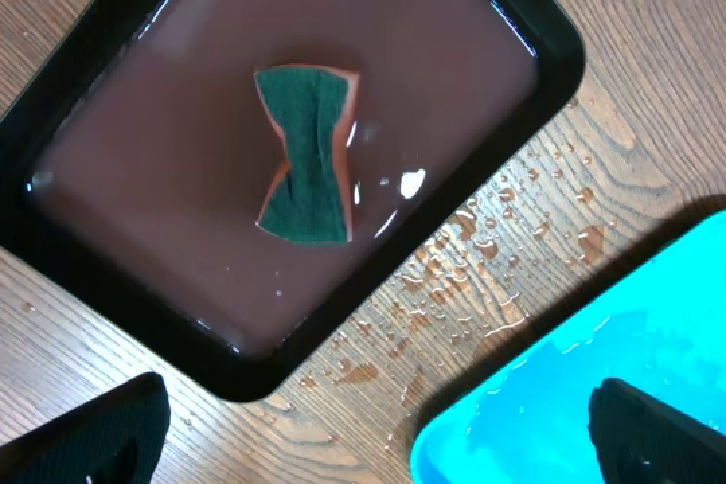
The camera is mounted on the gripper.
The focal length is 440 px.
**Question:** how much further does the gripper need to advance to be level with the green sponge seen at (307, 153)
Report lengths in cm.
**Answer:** 14.9

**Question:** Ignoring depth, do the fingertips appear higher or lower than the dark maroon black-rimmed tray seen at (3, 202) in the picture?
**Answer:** lower

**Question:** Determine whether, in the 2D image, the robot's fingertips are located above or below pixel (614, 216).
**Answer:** below

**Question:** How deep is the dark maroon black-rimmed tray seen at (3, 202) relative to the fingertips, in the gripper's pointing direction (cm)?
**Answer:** 14.3

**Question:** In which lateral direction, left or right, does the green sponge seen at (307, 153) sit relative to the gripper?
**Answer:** left

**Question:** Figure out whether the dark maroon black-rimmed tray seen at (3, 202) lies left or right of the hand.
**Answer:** left

